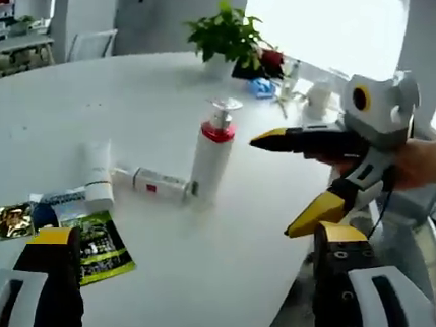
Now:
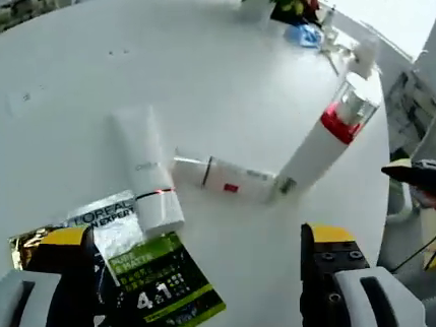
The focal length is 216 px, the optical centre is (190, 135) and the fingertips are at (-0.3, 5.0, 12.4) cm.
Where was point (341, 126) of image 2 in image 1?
[216, 131]
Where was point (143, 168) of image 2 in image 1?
[95, 169]
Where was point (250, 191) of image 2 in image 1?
[166, 191]
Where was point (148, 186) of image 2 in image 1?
[94, 179]
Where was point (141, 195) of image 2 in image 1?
[89, 183]
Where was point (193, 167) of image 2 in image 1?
[127, 175]
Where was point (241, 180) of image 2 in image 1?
[158, 182]
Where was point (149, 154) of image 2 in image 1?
[101, 163]
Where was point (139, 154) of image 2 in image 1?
[94, 163]
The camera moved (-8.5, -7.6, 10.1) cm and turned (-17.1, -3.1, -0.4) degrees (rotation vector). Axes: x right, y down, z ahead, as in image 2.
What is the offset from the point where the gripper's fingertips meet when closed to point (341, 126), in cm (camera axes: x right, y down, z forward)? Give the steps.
Match in image 1: (216, 131)
Lens distortion: too large to triangulate
Depth ≈ 14.9 cm
Right of the camera ≈ 12.7 cm
Down from the camera ≈ -0.8 cm
Offset = (right, down, depth) - fingertips = (12.7, -0.8, 14.9) - (-0.3, 5.0, 12.4) = (13.0, -5.8, 2.5) cm
Is that point where the fingertips would close? no
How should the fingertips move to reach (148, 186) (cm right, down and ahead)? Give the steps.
Match in image 1: (94, 179)
Lens distortion: large, but it mostly cancels out here
With the camera's turn undone = (94, 179) rotated by (17.1, 3.1, 0.4) degrees = (109, 113)
Parallax in y = 113 - 186 = -73 px
Pixels from centre = 113 - 135 = -22 px
Depth = (focal length × move down - pixels from centre × move ahead) / parallax = (216 × (-7.6) - (-22) × 10.1) / (-73) = (-1641.6 - (-222.2)) / (-73) = -1419.4 / (-73) = 19.4 cm
Right of the camera = (x - centre x) × depth / focal length = (148 - 190) × 19.4 / 216 = -3.8 cm
Down from the camera = (y - centre y) × depth / focal length = (186 - 135) × 19.4 / 216 = 4.6 cm
Offset = (right, down, depth) - fingertips = (-3.8, 4.6, 19.4) - (-0.3, 5.0, 12.4) = (-3.5, -0.4, 7.0) cm
Is that point where the fingertips would close? no
